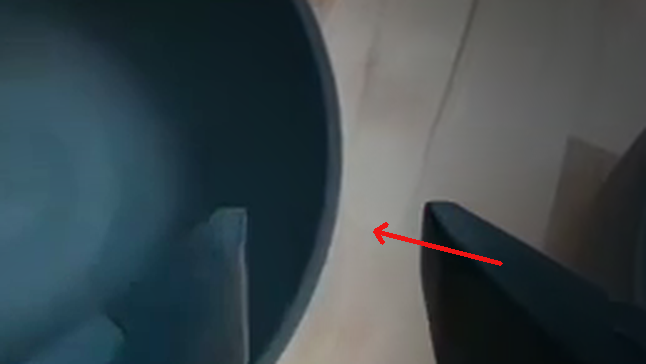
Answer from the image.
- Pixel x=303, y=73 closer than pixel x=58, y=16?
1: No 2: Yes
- 2
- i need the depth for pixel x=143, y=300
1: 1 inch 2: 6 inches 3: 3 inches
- 3
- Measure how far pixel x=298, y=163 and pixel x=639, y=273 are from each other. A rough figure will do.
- 3 inches
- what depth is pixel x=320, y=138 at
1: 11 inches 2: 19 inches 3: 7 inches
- 3
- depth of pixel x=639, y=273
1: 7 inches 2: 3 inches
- 1
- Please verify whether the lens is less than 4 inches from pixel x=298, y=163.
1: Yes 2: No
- 2
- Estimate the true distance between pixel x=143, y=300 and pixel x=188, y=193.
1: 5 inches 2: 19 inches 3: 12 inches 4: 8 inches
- 1
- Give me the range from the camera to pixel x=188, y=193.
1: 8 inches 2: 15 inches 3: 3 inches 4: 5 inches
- 1
